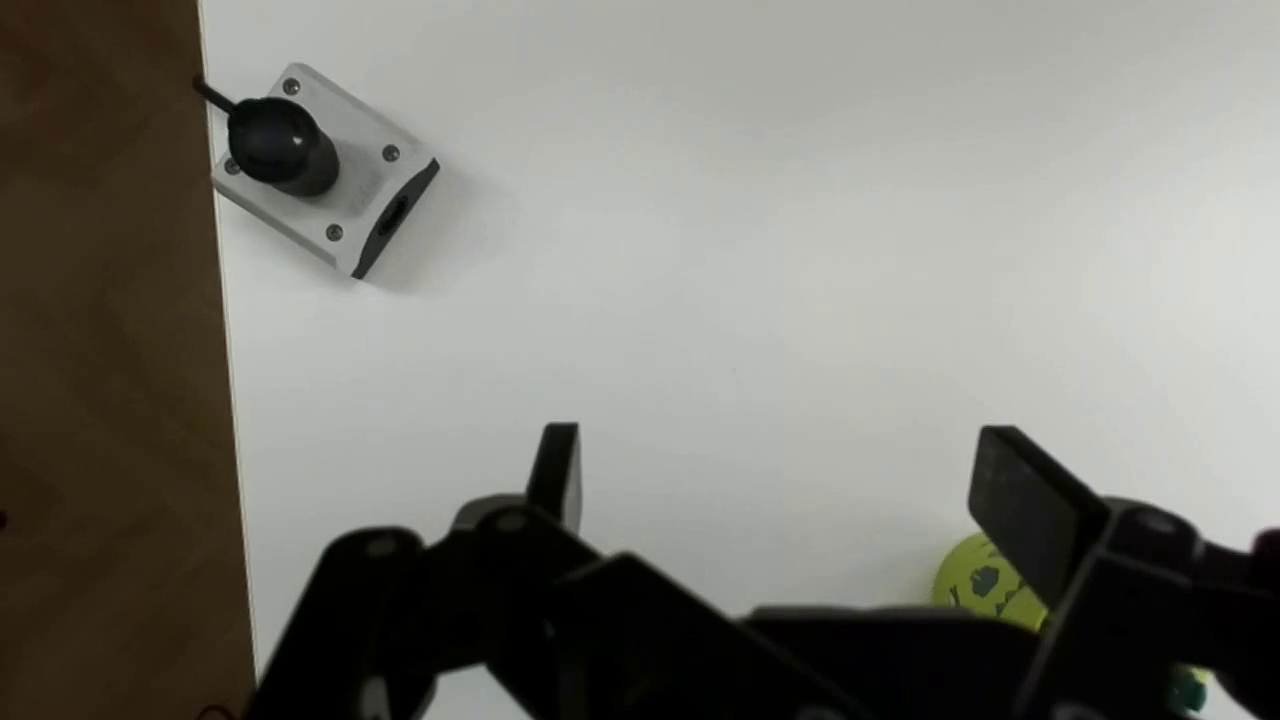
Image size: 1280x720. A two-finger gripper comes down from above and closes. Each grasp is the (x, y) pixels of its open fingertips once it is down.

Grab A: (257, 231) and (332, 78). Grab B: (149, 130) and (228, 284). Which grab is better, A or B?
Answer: A

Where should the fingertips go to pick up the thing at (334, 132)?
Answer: [[238, 227], [342, 76]]

